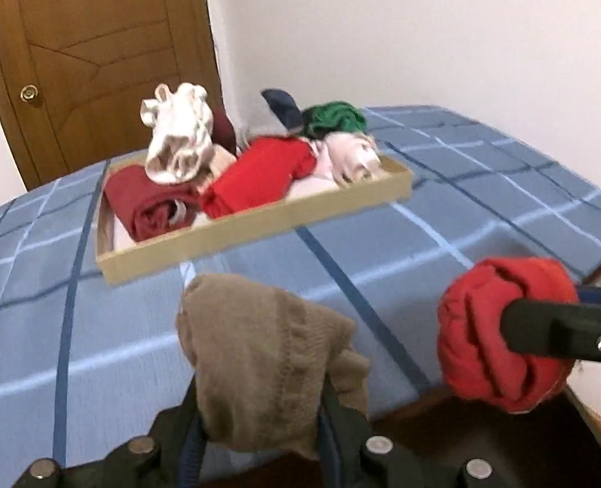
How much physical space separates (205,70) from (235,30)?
222mm

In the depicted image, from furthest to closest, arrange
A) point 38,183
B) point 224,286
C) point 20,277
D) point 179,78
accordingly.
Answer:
point 179,78, point 38,183, point 20,277, point 224,286

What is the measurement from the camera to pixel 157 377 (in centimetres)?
17.2

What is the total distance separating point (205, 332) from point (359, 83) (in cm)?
100.8

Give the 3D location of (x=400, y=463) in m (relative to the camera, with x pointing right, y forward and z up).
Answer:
(0.024, 0.062, -0.048)

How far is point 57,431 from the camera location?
134 mm

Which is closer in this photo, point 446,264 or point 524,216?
point 446,264

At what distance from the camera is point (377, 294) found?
225 millimetres

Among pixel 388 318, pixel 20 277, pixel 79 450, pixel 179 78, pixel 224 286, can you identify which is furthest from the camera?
pixel 179 78

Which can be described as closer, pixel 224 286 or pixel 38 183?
pixel 224 286

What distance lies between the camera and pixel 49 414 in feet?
0.47

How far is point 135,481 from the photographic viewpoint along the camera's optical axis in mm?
51

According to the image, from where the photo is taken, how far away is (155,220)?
0.898 ft

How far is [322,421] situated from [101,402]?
0.15 meters

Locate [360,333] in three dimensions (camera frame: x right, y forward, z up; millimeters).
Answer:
(37, 197, -53)

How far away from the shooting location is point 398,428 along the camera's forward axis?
0.483 feet

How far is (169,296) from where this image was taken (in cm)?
23.0

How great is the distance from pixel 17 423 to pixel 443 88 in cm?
94.3

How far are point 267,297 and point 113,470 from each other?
60 mm

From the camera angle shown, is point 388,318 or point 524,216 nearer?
point 388,318

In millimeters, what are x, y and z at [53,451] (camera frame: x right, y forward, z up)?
(-136, 124, -111)

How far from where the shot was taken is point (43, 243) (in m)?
0.31

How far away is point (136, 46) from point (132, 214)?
116.6cm
